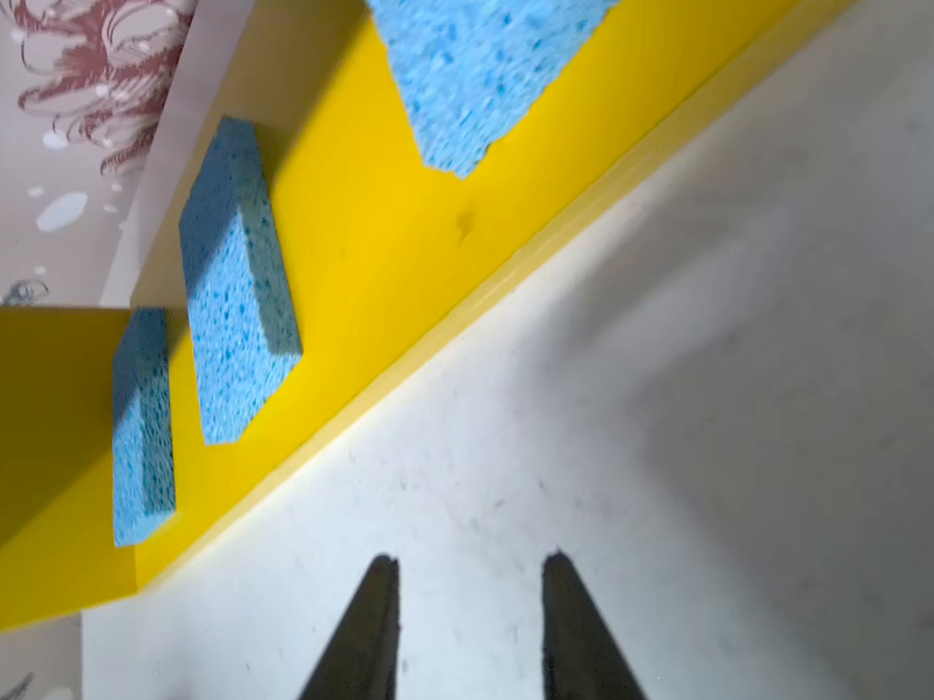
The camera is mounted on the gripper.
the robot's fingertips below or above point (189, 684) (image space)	Above.
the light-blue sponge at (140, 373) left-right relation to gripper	Left.
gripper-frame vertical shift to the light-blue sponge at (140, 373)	Down 11 cm.
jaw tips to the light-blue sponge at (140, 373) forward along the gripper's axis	20 cm.
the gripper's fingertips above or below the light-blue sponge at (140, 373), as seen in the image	Below.
